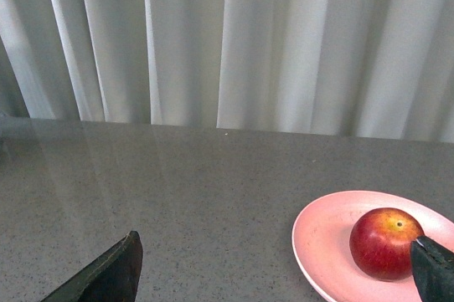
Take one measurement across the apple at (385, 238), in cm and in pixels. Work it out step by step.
Real size ≈ 8.1 cm
Endpoints: (373, 277), (395, 208)
Apparent size = sqrt((395 - 373)^2 + (277 - 208)^2) = 72 px
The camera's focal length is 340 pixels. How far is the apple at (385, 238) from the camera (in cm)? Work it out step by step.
Depth = focal length * real size / apparent size = 340 * 8.1 / 72 = 38.2 cm
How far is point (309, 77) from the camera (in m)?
0.656
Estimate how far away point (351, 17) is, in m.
0.598
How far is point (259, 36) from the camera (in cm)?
63.6
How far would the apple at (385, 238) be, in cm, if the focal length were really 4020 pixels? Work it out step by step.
Depth = focal length * real size / apparent size = 4020 * 8.1 / 72 = 452.2 cm
